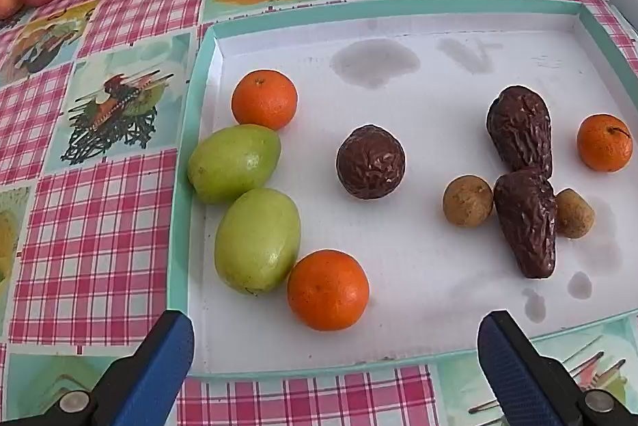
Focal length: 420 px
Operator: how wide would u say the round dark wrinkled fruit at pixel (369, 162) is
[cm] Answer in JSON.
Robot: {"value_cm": 3.5}
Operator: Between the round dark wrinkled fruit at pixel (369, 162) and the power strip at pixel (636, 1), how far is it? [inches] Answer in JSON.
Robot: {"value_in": 13.0}
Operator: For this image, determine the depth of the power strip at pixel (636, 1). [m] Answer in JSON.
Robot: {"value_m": 0.284}
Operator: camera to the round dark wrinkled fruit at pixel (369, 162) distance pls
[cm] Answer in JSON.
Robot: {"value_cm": 19.8}
